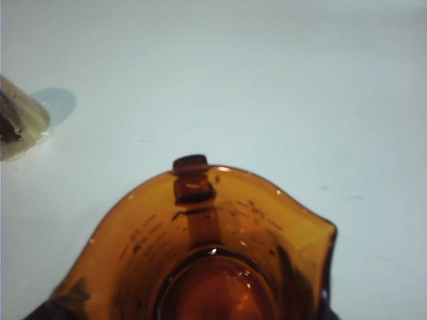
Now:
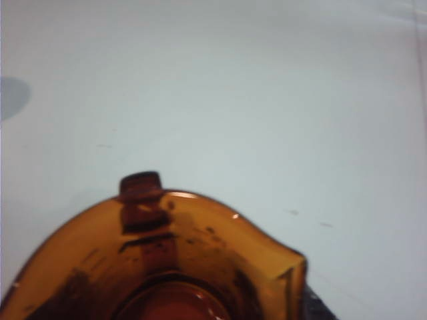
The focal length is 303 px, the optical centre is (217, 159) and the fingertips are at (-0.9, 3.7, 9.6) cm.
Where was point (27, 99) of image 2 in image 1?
[73, 105]
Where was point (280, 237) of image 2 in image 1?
[312, 210]
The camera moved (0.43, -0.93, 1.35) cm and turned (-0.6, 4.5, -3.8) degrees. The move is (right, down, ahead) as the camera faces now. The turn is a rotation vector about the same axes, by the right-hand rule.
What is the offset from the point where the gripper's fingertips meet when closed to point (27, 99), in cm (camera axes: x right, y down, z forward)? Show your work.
Match in image 1: (73, 105)
Lens distortion: small
Corrected for the turn = (73, 105) rotated by (0.6, -4.5, 3.8) degrees = (47, 89)
Disparity in x = 47 - 27 = 20 px
Pixels from centre = 47 - 217 = -170 px
Depth = (focal length * move right - pixels from centre * move ahead) / disparity = (303 * 0.43 - (-170) * 1.35) / 20 = (130.29 - (-229.5)) / 20 = 359.79 / 20 = 18.0 cm
Right of the camera = (x - centre x) * depth / focal length = (27 - 217) * 18.0 / 303 = -11.3 cm
Down from the camera = (y - centre y) * depth / focal length = (99 - 159) * 18.0 / 303 = -3.6 cm
Offset = (right, down, depth) - fingertips = (-11.3, -3.6, 18.0) - (-0.9, 3.7, 9.6) = (-10.4, -7.3, 8.4) cm
Would closing now pinch that exact spot? no
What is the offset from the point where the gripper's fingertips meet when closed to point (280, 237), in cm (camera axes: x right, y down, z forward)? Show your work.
Match in image 1: (312, 210)
Lens distortion: small
Corrected for the turn = (312, 210) rotated by (0.6, -4.5, 3.8) degrees = (283, 211)
Disparity in y = 211 - 237 = -26 px
Pixels from centre = 211 - 159 = 52 px
Depth = (focal length * move down - pixels from centre * move ahead) / disparity = (303 * (-0.93) - 52 * 1.35) / (-26) = (-281.79 - 70.2) / (-26) = -351.99 / (-26) = 13.5 cm
Right of the camera = (x - centre x) * depth / focal length = (280 - 217) * 13.5 / 303 = 2.8 cm
Down from the camera = (y - centre y) * depth / focal length = (237 - 159) * 13.5 / 303 = 3.5 cm
Offset = (right, down, depth) - fingertips = (2.8, 3.5, 13.5) - (-0.9, 3.7, 9.6) = (3.7, -0.2, 3.9) cm
Would closing now pinch that exact spot? no
